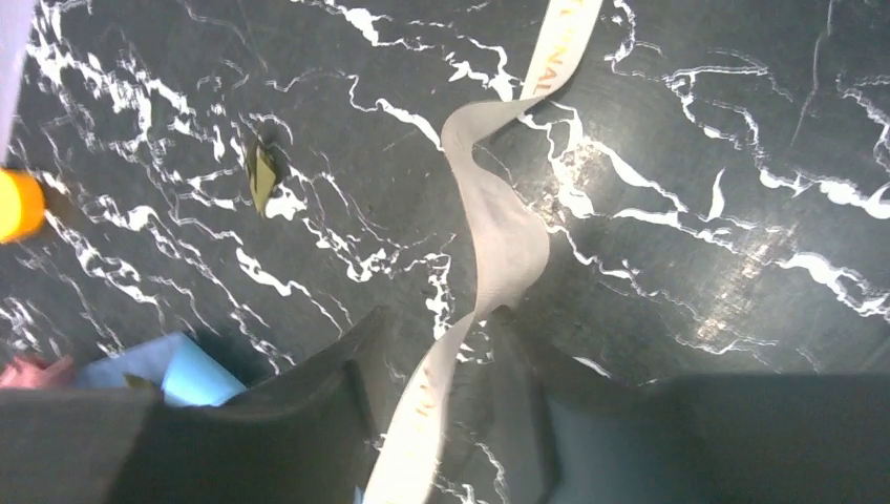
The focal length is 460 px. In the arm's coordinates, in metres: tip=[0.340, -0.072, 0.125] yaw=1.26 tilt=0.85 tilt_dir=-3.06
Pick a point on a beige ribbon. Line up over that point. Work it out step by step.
Beige ribbon: pixel (508, 231)
Spot straight below the gripper: (511, 268)
Offset right in the image ≈ 0.004 m
Offset up in the image ≈ 0.021 m
Image right, in the arm's axes = (cos(yaw), sin(yaw)) = (cos(1.26), sin(1.26)) = (0.306, 0.952)
Image up, in the arm's axes = (-sin(yaw), cos(yaw)) = (-0.952, 0.306)
Move = offset right * image right + offset up * image up = 0.004 * (0.306, 0.952) + 0.021 * (-0.952, 0.306) = (-0.019, 0.010) m
Target = tip + move = (0.340, -0.072) + (-0.019, 0.010) = (0.321, -0.062) m
Length of the move = sqrt((-0.019)^2 + 0.010^2) = 0.021 m
Lined up before moving (within 0.02 m)? 0.021 >= 0.02, so no
